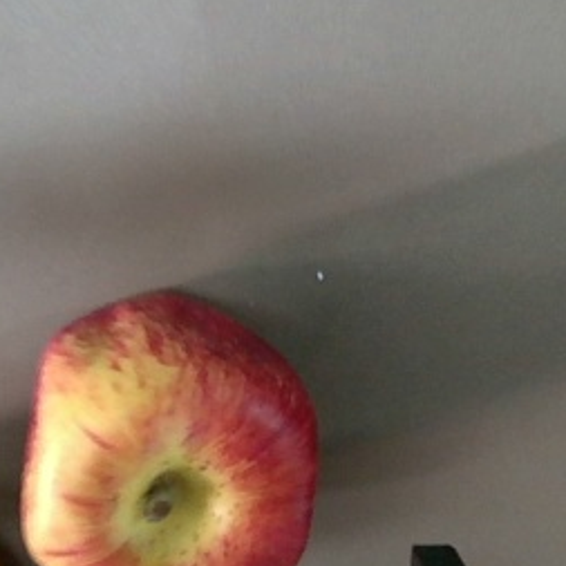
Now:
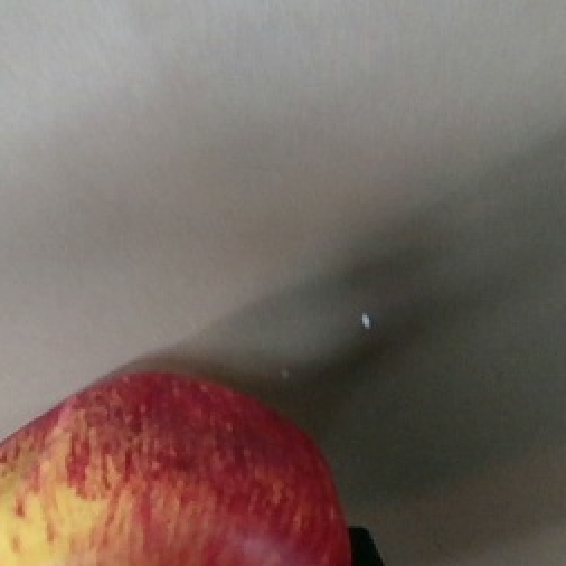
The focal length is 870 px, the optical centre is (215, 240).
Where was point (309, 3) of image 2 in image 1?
[333, 30]
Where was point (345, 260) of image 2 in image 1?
[315, 227]
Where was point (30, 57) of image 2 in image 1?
[114, 20]
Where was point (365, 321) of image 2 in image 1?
[319, 275]
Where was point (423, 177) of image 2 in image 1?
[385, 178]
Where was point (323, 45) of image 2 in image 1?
[335, 64]
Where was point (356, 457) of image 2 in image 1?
hidden
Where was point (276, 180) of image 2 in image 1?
[278, 156]
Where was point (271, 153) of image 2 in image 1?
[279, 135]
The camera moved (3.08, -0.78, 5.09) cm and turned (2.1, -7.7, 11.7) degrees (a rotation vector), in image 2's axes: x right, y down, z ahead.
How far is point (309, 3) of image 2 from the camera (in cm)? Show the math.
Match in image 1: (333, 30)
Lens distortion: small
Corrected for the turn = (333, 30) rotated by (-2.1, 7.7, -11.7) degrees = (409, 27)
Disparity in x = 409 - 309 = 100 px
Pixels from centre = 409 - 215 = 194 px
Depth = (focal length · move right - pixels from centre · move ahead) / disparity = (870 · 3.08 - 194 · 5.09) / 100 = (2679.6 - 987.46) / 100 = 1692.14 / 100 = 16.9 cm
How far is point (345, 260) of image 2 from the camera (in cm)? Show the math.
Match in image 1: (315, 227)
Lens distortion: small
Corrected for the turn = (315, 227) rotated by (-2.1, 7.7, -11.7) degrees = (434, 226)
Disparity in x = 434 - 345 = 89 px
Pixels from centre = 434 - 215 = 219 px
Depth = (focal length · move right - pixels from centre · move ahead) / disparity = (870 · 3.08 - 219 · 5.09) / 89 = (2679.6 - 1114.71) / 89 = 1564.89 / 89 = 17.6 cm
